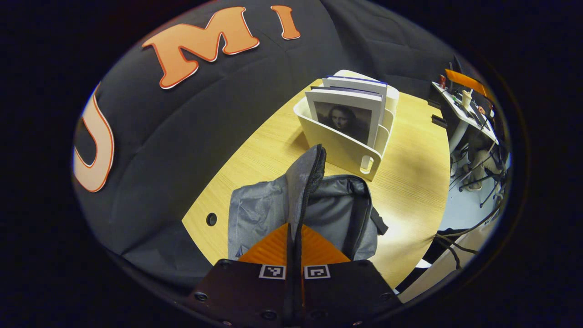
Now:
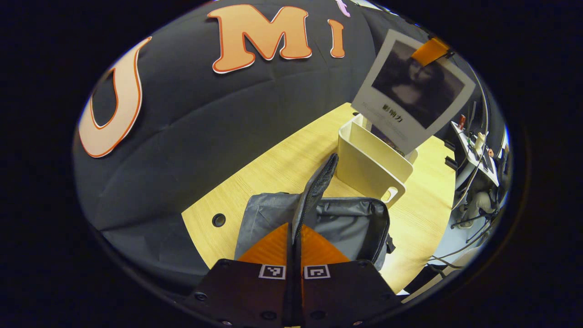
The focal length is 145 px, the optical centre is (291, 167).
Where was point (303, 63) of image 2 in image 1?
[252, 53]
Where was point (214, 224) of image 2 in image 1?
[208, 224]
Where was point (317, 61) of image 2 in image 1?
[269, 47]
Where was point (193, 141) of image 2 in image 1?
[167, 153]
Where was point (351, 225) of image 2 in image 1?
[333, 206]
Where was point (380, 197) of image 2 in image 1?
[359, 169]
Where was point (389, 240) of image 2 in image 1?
[377, 219]
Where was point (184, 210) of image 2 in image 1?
[183, 217]
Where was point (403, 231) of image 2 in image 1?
[396, 203]
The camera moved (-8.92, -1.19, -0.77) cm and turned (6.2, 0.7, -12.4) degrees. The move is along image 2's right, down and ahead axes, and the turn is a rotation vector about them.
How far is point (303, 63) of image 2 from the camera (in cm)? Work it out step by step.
Match in image 1: (252, 53)
Lens distortion: too large to triangulate
Depth: about 40.7 cm
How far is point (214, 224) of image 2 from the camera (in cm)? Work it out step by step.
Match in image 1: (208, 224)
Lens distortion: too large to triangulate
Depth: about 40.9 cm
